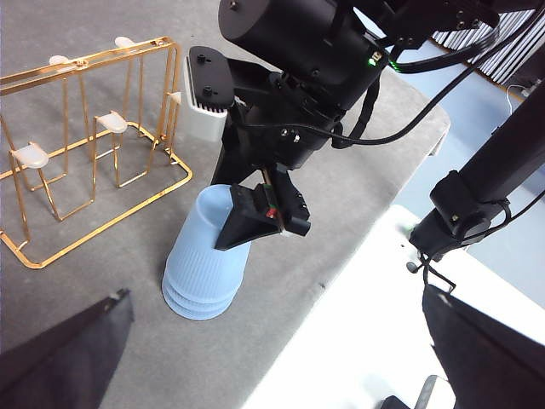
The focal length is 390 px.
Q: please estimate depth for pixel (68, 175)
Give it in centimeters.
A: About 49.9cm.
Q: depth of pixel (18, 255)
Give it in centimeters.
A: About 41.9cm.
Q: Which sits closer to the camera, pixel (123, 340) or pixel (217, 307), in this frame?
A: Pixel (123, 340).
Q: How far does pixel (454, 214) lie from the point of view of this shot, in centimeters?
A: About 53.5cm.
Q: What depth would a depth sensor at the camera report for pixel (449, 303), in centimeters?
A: About 10.5cm.
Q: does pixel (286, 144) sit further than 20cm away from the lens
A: Yes.
